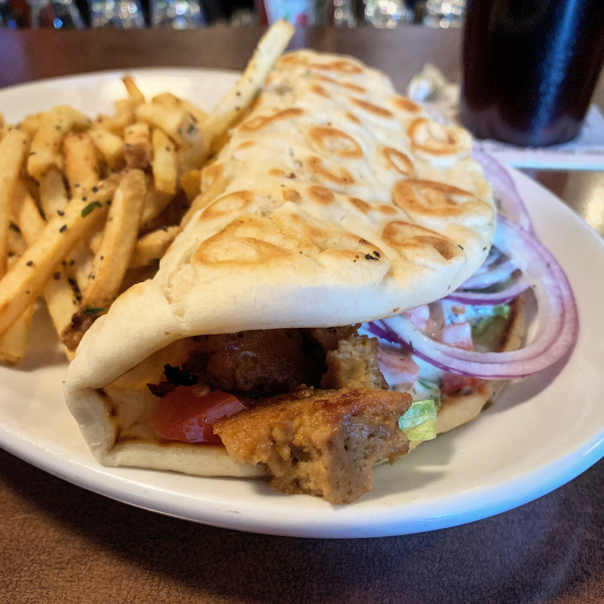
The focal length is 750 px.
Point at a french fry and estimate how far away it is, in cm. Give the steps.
Pixel: (110, 257)
Edge pixels: (73, 350), (142, 172)
Span in pixels = sqrt((142 - 73)**2 + (350 - 172)**2) = 191 px
Actual span ~ 7.0 cm
Distance = focal length * actual span / span in pixels = 750 * 7.0 / 191 = 27.5 cm
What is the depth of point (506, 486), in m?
0.212
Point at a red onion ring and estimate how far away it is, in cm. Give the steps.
Pixel: (549, 318)
Edge pixels: (428, 361), (568, 283)
Span in pixels = sqrt((568 - 428)**2 + (361 - 283)**2) = 160 px
Actual span ~ 5.9 cm
Distance = focal length * actual span / span in pixels = 750 * 5.9 / 160 = 27.7 cm
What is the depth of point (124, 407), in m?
0.238
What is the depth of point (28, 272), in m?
0.268
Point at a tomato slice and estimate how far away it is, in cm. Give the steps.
Pixel: (193, 415)
Edge pixels: (149, 423), (243, 405)
Span in pixels = sqrt((243 - 149)**2 + (423 - 405)**2) = 96 px
Actual span ~ 3.0 cm
Distance = focal length * actual span / span in pixels = 750 * 3.0 / 96 = 23.4 cm
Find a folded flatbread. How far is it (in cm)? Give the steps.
Pixel: (291, 250)
Edge pixels: (86, 437), (436, 123)
Span in pixels = sqrt((436 - 86)**2 + (437 - 123)**2) = 470 px
Actual span ~ 15.5 cm
Distance = focal length * actual span / span in pixels = 750 * 15.5 / 470 = 24.7 cm
